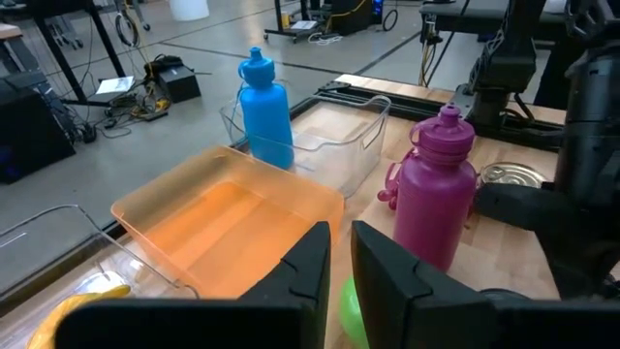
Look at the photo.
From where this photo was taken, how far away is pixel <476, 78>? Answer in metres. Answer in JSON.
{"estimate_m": 0.547}
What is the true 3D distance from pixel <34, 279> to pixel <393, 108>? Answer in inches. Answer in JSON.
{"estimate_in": 26.3}
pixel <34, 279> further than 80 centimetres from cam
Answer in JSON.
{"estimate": false}
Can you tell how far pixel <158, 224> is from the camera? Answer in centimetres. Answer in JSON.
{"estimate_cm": 46.3}
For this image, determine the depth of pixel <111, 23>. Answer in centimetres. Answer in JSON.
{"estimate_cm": 350.3}
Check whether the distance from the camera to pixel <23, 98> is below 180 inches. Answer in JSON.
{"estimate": true}
